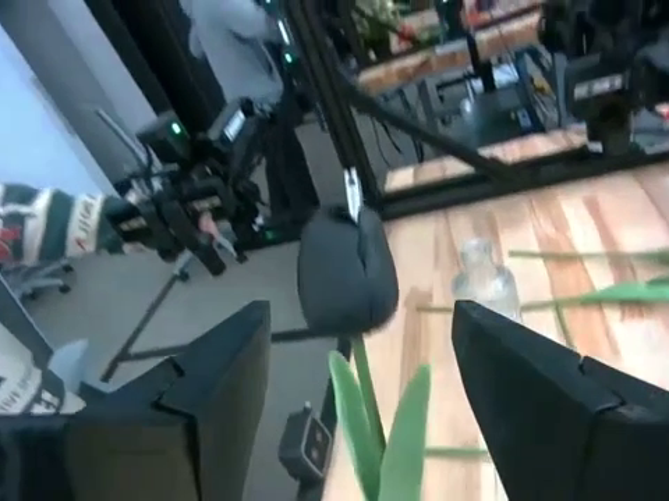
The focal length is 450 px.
Work out how far point [102, 323] is from the camera's viewpoint. Measure in cm.

263.3 centimeters

camera distance: point [81, 106] less than point [255, 219]?

no

Give the 3D distance separating point [135, 340] and point [102, 323]. Measure in cm.

42.8 centimeters

Depth of point [446, 173] from the viewer, in cm?

79.2 centimeters

Would you say point [158, 221] lies more than 200 centimeters from where the camera is?

no

Depth-wise, which is further back, point [528, 440] or point [135, 340]?

point [135, 340]

Please estimate how far point [81, 106] lies from point [446, 173]. Measure in cm.

397.3 centimeters

